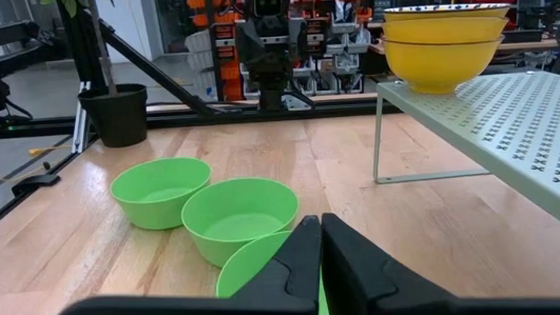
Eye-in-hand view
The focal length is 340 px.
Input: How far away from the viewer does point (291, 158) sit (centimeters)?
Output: roughly 55.8 centimeters
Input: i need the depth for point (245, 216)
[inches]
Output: roughly 15.7 inches
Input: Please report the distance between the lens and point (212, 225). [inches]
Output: roughly 15.0 inches
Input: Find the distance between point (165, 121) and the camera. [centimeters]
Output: roughly 74.5 centimeters
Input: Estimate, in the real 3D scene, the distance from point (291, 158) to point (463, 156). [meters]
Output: roughly 0.270 meters
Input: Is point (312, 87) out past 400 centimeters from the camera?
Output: no
